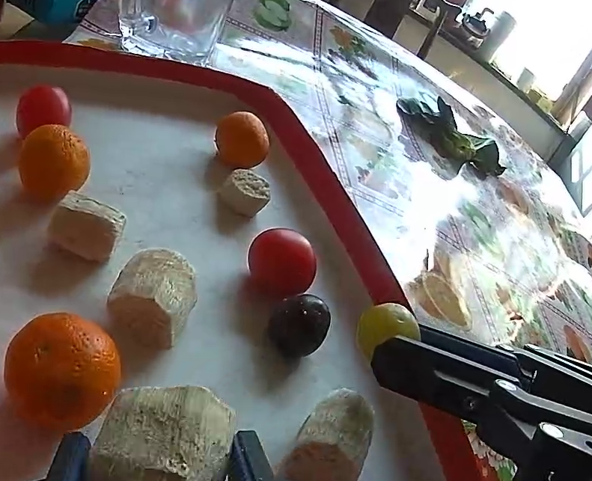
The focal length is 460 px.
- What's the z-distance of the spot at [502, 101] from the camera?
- Roughly 71.3 inches.
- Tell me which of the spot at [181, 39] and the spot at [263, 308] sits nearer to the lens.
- The spot at [263, 308].
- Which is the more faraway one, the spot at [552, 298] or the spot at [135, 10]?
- The spot at [552, 298].
